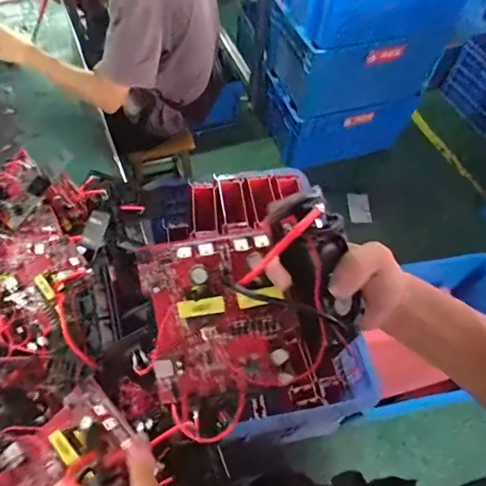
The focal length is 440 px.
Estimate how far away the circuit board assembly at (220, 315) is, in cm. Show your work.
Opposite edges: (201, 184), (201, 440)
Real span ≈ 20.5 cm
Span in pixels = 440 − 184 = 256 px
Depth = focal length × real span / span in pixels = 440 × 20.5 / 256 = 35.2 cm
